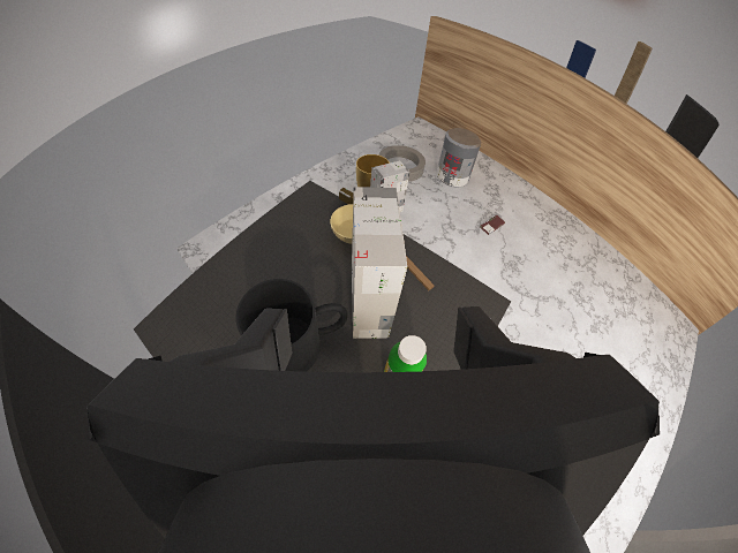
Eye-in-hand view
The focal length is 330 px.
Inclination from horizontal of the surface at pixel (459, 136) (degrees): 1 degree
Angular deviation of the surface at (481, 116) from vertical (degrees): 0 degrees
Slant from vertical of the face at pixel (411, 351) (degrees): 89 degrees
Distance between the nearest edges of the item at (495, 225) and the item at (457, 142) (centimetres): 10.0 cm
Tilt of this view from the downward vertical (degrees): 34 degrees
